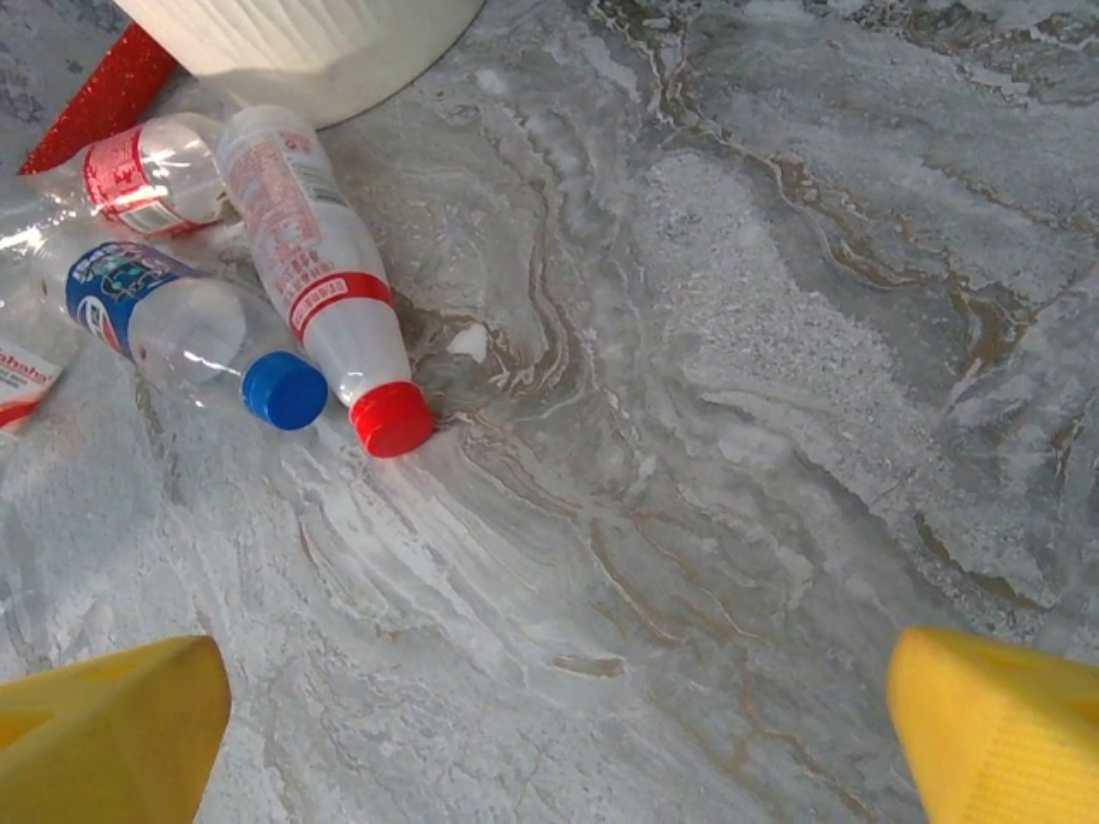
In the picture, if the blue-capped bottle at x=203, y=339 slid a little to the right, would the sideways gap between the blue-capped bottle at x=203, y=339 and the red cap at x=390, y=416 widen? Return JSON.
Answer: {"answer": "no"}
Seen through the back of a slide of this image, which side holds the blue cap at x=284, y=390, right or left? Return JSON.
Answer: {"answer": "right"}
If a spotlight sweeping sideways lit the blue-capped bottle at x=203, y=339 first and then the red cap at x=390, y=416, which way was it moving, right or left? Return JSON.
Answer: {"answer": "right"}
